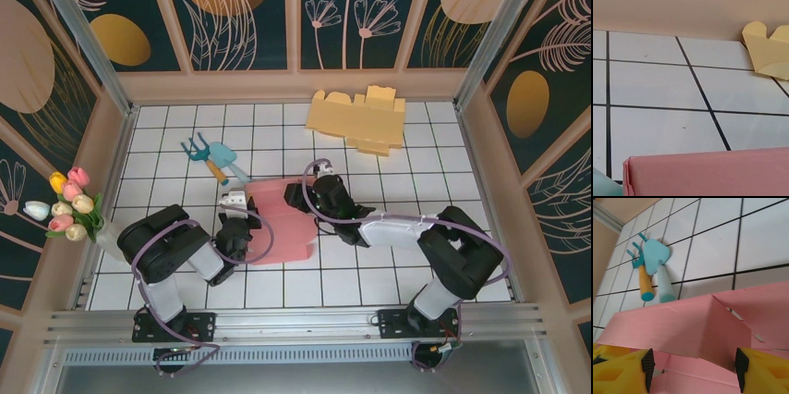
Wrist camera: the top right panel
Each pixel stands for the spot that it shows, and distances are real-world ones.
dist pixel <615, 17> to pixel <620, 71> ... 16.7 centimeters
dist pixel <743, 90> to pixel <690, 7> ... 19.7 centimeters
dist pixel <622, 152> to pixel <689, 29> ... 32.6 centimeters
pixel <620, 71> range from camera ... 36.3 centimeters
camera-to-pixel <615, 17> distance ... 49.7 centimeters
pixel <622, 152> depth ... 24.8 centimeters
